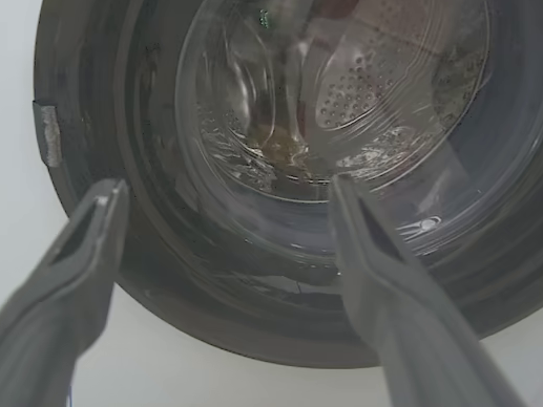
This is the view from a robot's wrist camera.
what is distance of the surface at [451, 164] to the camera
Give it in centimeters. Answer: I'd estimate 48.9 centimeters.
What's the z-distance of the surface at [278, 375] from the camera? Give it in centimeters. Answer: 57.9 centimeters.
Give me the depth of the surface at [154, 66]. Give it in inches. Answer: The surface at [154, 66] sits about 14.6 inches away.
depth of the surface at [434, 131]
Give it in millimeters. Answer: Depth: 483 millimeters.
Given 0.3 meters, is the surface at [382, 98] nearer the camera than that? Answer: nope
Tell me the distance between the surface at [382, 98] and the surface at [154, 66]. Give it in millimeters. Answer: Straight line: 209 millimeters.
